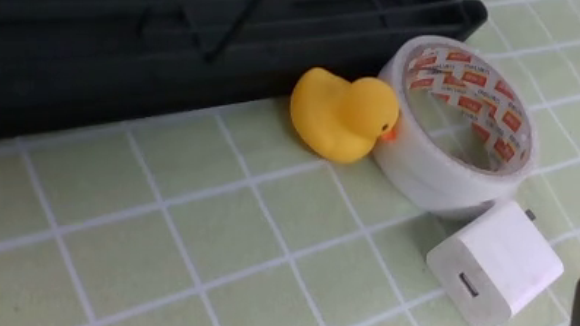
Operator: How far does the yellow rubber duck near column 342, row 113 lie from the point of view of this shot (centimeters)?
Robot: 42.7 cm
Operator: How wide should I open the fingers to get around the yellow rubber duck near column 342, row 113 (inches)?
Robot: 2.0 in
